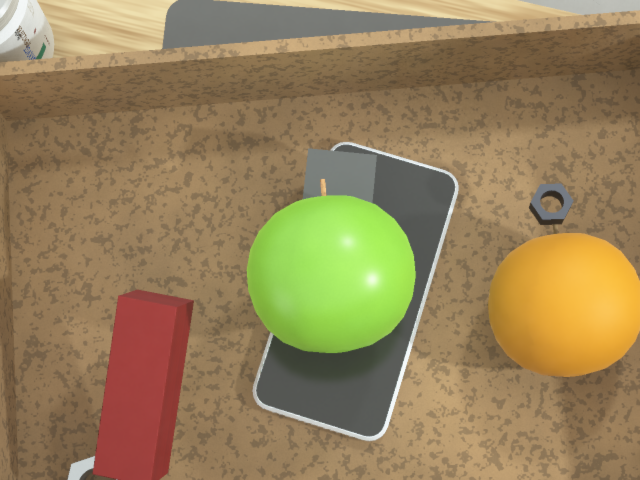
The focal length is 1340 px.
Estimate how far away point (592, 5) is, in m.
1.729
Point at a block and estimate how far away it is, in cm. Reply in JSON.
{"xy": [142, 386], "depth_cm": 66.3}
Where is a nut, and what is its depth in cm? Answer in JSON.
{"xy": [553, 192], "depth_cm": 70.1}
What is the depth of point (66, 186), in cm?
75.2
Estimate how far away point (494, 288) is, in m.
0.687
